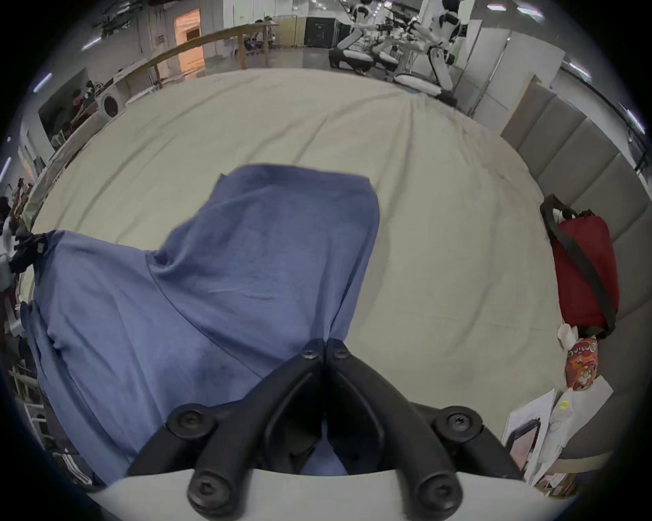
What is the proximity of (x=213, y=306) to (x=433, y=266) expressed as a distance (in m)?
0.185

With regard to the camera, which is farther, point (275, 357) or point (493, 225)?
point (493, 225)

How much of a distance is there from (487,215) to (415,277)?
179 mm

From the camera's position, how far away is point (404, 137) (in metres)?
0.261

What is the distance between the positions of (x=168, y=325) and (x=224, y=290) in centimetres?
5.5

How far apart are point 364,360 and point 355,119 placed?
344 millimetres

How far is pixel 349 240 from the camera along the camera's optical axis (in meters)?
0.145

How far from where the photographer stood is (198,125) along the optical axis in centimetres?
23.8

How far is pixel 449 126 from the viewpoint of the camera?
13.45 inches

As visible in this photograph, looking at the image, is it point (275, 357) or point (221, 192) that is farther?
point (221, 192)

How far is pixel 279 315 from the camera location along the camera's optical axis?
4.77 inches

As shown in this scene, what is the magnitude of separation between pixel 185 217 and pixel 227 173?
6.9 cm

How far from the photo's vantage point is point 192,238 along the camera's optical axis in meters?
0.127

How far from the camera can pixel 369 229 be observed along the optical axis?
15.3 cm

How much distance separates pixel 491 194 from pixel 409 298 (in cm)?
26.7

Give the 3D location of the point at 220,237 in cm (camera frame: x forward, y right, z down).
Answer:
(13.4, -8.1, -1.8)

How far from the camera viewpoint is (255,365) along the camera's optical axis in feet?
0.359

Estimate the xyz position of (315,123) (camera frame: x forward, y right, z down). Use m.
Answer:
(0.249, -0.016, -0.211)

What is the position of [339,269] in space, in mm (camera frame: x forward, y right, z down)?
(135, 10, 6)

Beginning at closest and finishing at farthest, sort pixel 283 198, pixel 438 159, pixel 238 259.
pixel 238 259 → pixel 283 198 → pixel 438 159

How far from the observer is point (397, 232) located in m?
0.172

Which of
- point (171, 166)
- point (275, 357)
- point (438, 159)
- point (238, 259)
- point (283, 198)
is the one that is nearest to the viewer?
point (275, 357)

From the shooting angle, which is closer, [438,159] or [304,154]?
[304,154]
